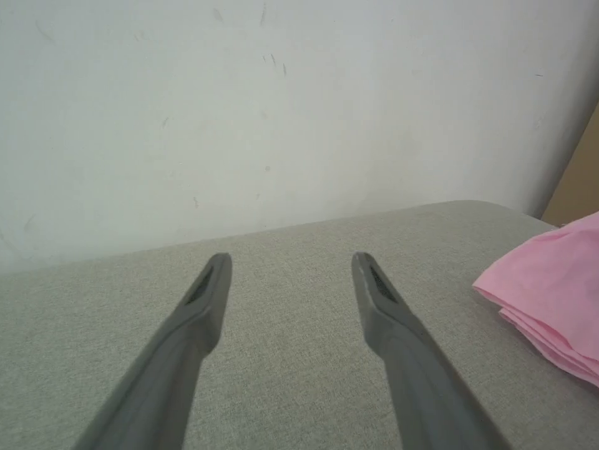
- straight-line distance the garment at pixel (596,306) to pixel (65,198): 60.4 centimetres
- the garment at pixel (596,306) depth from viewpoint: 21.3 centimetres
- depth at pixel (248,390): 18.6 centimetres
